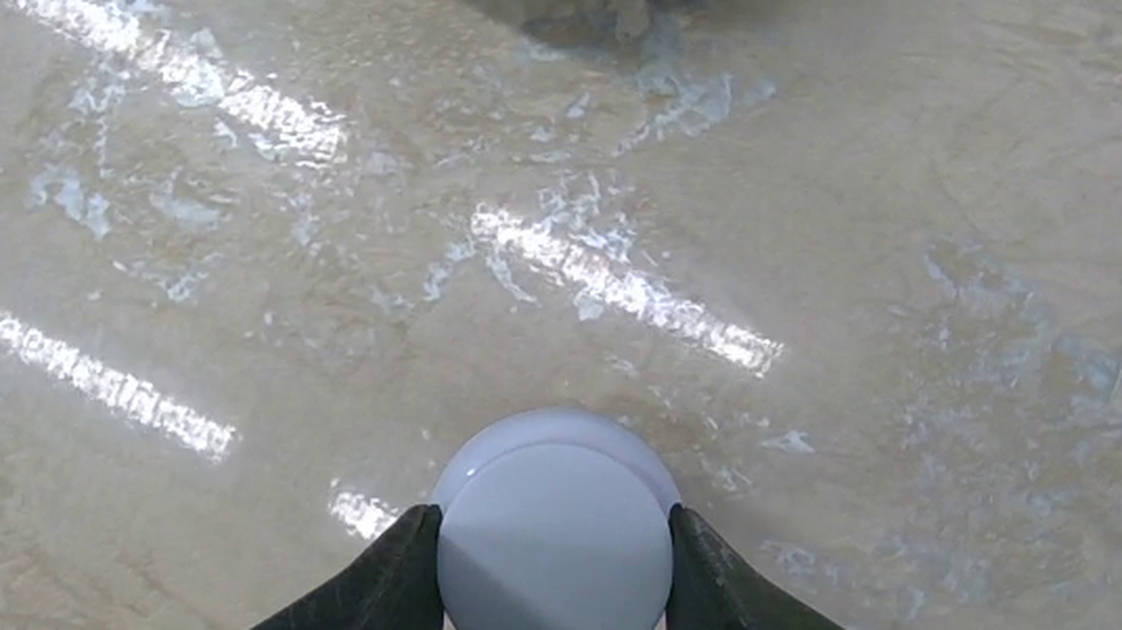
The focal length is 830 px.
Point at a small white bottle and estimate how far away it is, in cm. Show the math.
Position in the image: (553, 566)
Opposite edges: (438, 545), (670, 545)
Apparent span = 670 - 438 = 232 px
Actual span ≈ 3.8 cm
Depth = focal length * actual span / apparent span = 830 * 3.8 / 232 = 13.6 cm
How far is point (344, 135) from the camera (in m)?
0.254
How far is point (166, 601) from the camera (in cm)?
26.8
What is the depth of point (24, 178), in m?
0.258
